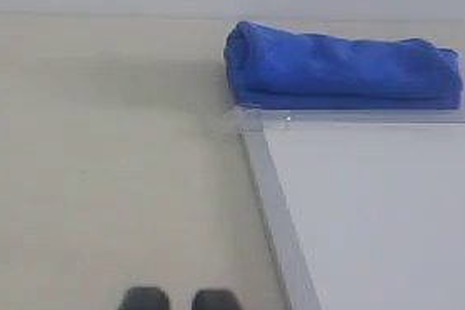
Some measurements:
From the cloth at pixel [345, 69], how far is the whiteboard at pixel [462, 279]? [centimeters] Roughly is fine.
In the real scene, the cloth at pixel [345, 69] and the whiteboard at pixel [462, 279] are separated by 19 cm, point to point.
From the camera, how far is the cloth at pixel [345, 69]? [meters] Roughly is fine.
The cloth at pixel [345, 69] sits 0.56 m from the camera.
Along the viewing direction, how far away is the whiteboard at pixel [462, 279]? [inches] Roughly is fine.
The camera is separated from the whiteboard at pixel [462, 279] by 17 in.
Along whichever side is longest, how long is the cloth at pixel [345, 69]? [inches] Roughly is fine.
The length of the cloth at pixel [345, 69] is about 6 in.
